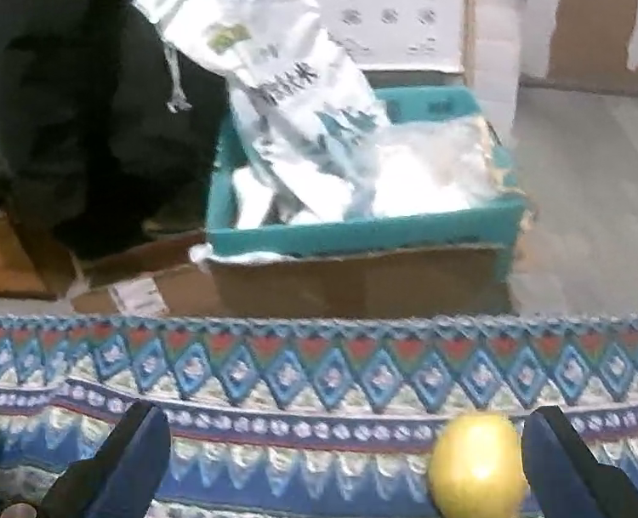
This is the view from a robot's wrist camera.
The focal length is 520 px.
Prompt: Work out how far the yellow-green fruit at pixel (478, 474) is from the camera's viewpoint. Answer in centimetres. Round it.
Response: Roughly 27 centimetres from the viewpoint.

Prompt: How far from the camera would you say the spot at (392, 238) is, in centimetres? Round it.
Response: Maybe 55 centimetres.

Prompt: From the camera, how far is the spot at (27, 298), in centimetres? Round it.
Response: About 99 centimetres.

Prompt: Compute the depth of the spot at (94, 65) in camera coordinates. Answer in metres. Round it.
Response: 0.60 metres.

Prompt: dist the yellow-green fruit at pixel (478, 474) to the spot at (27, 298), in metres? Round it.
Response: About 1.01 metres, straight-line.

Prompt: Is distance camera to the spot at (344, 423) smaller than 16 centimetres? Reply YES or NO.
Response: NO

